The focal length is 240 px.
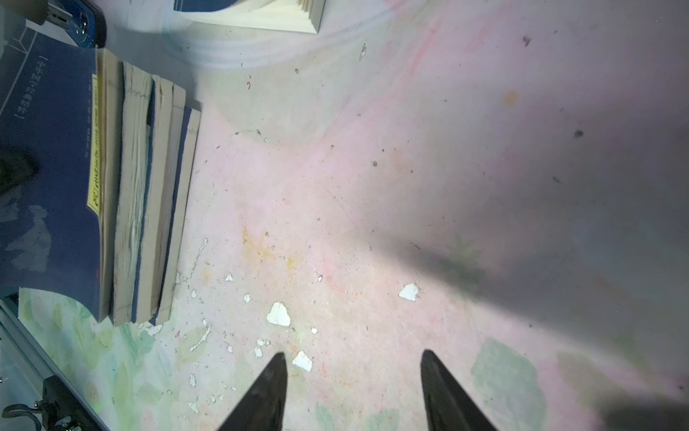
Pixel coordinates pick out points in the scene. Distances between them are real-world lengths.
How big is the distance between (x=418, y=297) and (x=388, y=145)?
0.085 meters

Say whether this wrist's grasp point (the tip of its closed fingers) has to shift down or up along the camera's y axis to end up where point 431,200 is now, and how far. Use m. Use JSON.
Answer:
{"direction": "up", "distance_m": 0.060}

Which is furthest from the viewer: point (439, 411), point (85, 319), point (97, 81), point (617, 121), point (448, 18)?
point (85, 319)

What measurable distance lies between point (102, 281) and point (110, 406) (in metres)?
0.220

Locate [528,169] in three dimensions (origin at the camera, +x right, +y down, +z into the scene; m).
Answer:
(0.090, -0.022, 0.117)

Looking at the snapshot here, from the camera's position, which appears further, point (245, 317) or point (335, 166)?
point (245, 317)

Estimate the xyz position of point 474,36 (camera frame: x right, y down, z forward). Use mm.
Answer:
(66, -86, 123)

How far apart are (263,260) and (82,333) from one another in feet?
1.018

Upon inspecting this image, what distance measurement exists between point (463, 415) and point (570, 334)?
9.2 cm

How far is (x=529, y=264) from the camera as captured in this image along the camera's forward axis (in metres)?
0.119

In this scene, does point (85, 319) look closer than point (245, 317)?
No

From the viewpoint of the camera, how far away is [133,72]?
0.159 meters

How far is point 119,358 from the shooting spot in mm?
272

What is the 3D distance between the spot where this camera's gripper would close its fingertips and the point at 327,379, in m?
0.091

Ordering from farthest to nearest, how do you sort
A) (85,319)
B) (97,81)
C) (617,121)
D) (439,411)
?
(85,319), (97,81), (617,121), (439,411)

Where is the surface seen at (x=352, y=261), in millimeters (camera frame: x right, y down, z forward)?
(6, 26, 155)

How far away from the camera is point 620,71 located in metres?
0.103

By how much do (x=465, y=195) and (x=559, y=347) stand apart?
0.080 meters

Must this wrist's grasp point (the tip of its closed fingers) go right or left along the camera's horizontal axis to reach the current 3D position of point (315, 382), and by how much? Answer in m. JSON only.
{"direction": "left", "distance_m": 0.025}

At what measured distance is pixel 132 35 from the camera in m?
0.233

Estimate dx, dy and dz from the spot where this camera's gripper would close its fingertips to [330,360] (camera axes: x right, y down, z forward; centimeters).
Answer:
(-1.4, 3.9, 7.1)

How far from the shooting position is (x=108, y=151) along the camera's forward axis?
159mm

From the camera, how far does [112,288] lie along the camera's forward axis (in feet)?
0.604

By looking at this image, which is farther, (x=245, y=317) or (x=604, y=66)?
(x=245, y=317)

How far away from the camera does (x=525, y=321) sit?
0.396 ft

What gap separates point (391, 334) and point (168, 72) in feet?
0.893

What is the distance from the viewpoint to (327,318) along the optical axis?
165 millimetres
